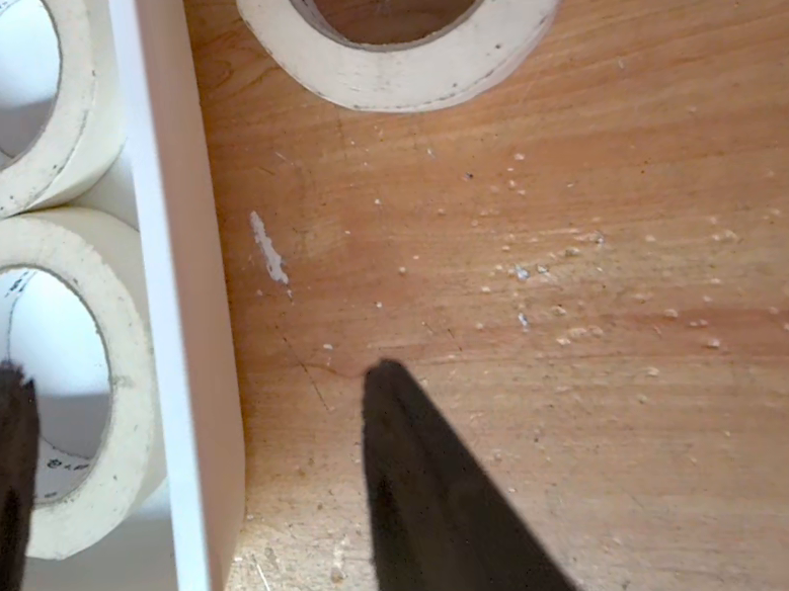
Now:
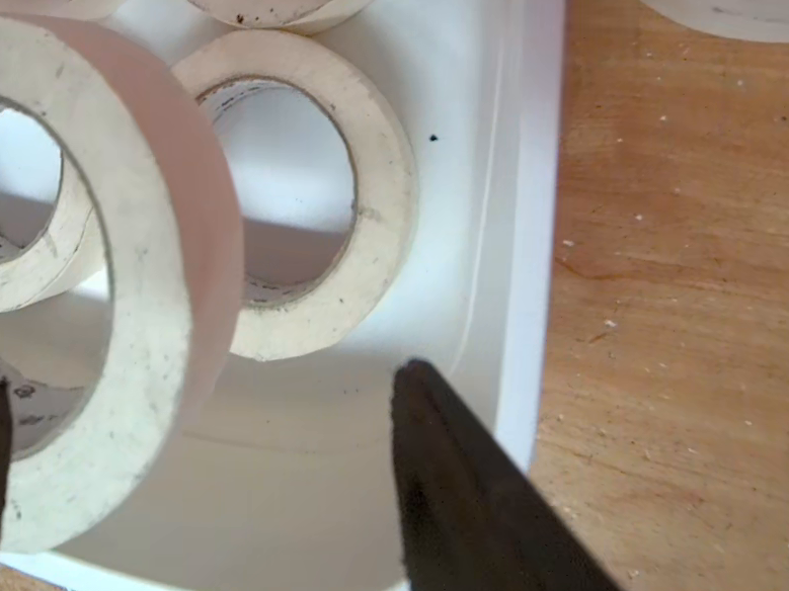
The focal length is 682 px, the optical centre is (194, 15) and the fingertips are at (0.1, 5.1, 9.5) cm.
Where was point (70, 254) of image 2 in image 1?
out of view
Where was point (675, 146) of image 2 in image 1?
[392, 226]
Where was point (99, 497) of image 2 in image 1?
out of view
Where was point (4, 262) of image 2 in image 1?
out of view
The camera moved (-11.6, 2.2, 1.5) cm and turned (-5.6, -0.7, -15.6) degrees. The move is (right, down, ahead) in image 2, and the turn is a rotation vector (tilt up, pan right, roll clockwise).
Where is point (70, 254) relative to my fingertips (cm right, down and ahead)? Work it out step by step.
Same point in image 1: out of view, so can't triangulate
Estimated depth ≈ 29.3 cm
Right of the camera ≈ -5.3 cm
Down from the camera ≈ 9.6 cm
Offset = (right, down, depth) - fingertips = (-5.3, 9.6, 29.3) - (0.1, 5.1, 9.5) = (-5.4, 4.5, 19.8) cm
Would the fingertips close on that exact spot? no
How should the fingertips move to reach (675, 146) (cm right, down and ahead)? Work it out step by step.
Same point in image 1: (392, 226)
Lens distortion: small
Without the rotation = (392, 226) rotated by (5.6, 0.7, 15.6) degrees = (342, 201)
Parallax in x = 342 - 675 = -333 px
Pixels from centre = 342 - 194 = 148 px
Depth = (focal length * move right - pixels from centre * move ahead) / parallax = (682 * (-11.6) - 148 * 1.5) / (-333) = (-7911.2 - 222) / (-333) = -8133.2 / (-333) = 24.4 cm
Right of the camera ≈ 17.2 cm
Down from the camera ≈ 4.4 cm
Offset = (right, down, depth) - fingertips = (17.2, 4.4, 24.4) - (0.1, 5.1, 9.5) = (17.1, -0.7, 14.9) cm
Would the fingertips close on that exact spot? no
